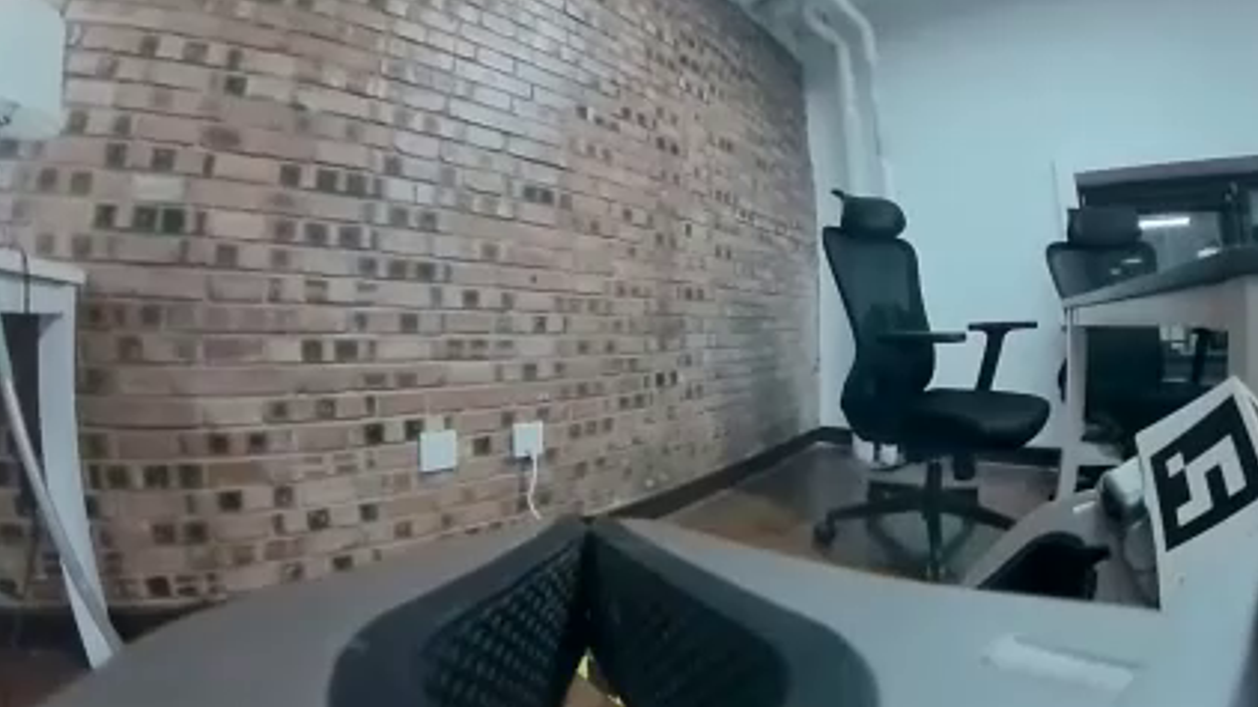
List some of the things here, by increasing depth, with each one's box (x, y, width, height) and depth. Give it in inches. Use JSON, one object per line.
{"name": "white wall socket", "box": [417, 430, 42, 41], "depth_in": 39.8}
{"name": "black office chair", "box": [814, 191, 235, 388], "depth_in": 46.7}

